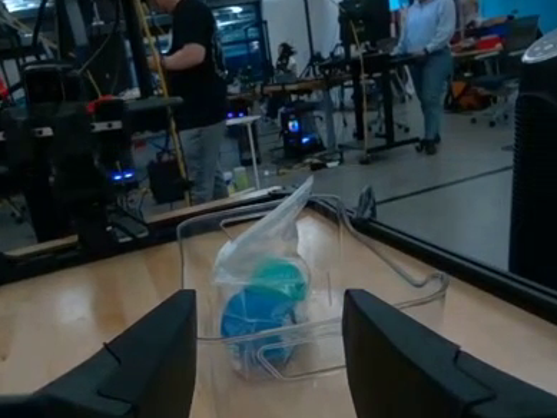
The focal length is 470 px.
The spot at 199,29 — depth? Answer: About 232.0 cm from the camera.
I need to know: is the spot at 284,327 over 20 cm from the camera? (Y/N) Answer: Y
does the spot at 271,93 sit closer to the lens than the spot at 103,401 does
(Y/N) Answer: N
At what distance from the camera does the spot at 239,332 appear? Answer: 39.4 cm or so.
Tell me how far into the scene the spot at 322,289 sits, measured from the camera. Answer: Somewhere near 52.9 cm.
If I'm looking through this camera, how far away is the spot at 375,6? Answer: Depth: 411.5 cm.
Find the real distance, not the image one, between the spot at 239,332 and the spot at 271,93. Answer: 473.1 cm or so.
